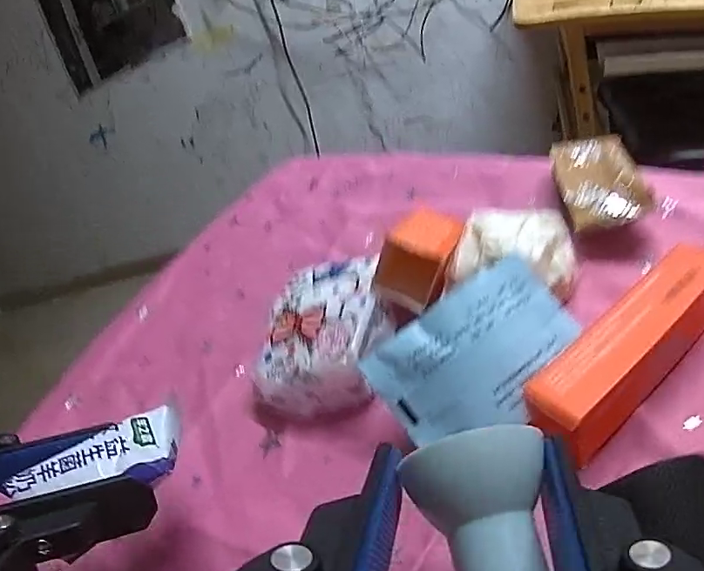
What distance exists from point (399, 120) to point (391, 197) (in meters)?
1.275

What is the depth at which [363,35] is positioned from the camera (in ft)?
4.502

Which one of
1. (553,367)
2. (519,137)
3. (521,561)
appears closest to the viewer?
(521,561)

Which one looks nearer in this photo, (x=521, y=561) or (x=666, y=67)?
(x=521, y=561)

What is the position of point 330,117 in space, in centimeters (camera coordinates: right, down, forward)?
(-7.9, -50.8, 157.0)

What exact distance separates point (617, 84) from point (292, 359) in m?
1.087

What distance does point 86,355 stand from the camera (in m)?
0.326

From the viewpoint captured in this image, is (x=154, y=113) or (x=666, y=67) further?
(x=154, y=113)

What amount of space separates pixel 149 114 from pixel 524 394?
1859mm

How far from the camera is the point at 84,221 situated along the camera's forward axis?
213.4 cm

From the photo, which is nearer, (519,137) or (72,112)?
(519,137)

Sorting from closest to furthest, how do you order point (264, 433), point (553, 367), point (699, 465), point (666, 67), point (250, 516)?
1. point (699, 465)
2. point (553, 367)
3. point (250, 516)
4. point (264, 433)
5. point (666, 67)

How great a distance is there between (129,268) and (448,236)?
228.9 centimetres

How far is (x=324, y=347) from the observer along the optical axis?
0.204 m

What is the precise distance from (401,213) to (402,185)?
0.112 ft

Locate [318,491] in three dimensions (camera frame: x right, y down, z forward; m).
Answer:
(-0.014, 0.072, 0.181)

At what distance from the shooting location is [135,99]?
169.3 cm

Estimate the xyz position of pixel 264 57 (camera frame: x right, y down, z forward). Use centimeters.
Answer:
(-28.6, -67.5, 149.1)

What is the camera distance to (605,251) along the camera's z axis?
8.60 inches

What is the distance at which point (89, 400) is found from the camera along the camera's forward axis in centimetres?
28.4

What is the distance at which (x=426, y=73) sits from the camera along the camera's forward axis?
139.8cm

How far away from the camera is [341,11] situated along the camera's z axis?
134.4 centimetres
